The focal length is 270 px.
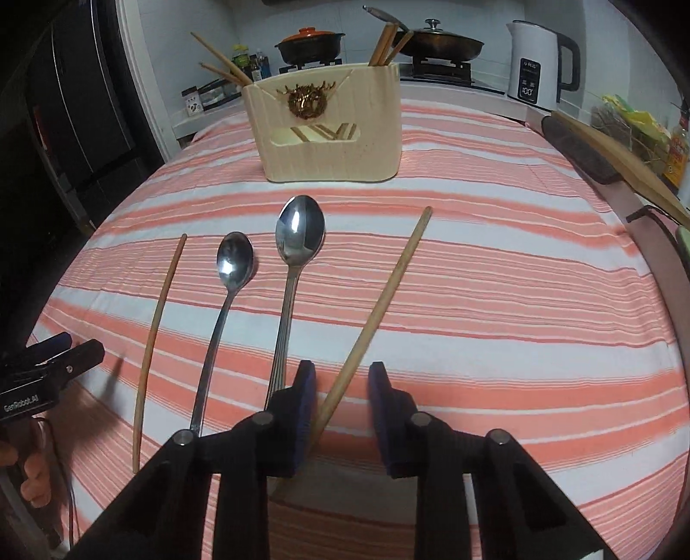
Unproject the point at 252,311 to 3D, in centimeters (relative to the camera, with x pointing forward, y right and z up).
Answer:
(17.6, -6.0, -1.0)

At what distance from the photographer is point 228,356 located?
0.511 feet

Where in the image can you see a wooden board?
[613, 147]

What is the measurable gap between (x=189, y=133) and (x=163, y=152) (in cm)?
11.1

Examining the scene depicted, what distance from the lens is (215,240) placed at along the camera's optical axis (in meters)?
0.236

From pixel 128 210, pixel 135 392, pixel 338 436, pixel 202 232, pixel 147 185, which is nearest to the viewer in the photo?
pixel 338 436

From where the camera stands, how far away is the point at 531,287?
0.517 feet

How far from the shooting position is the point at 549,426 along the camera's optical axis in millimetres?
101

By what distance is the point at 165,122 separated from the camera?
1.899 ft

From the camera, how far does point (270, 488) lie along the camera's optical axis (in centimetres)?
10.5

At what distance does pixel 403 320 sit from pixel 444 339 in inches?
1.10

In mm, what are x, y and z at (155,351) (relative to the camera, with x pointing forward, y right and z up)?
(164, -141, -41)

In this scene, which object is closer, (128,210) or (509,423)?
(509,423)

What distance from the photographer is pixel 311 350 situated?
6.03 inches

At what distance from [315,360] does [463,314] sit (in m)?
0.095

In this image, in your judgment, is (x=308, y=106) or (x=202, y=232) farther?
(x=202, y=232)

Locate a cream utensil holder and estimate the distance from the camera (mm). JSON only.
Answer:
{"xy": [332, 129], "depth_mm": 223}

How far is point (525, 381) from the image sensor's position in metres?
0.121

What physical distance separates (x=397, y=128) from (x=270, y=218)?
0.165m

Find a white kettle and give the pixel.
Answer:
[539, 65]

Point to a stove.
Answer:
(289, 69)
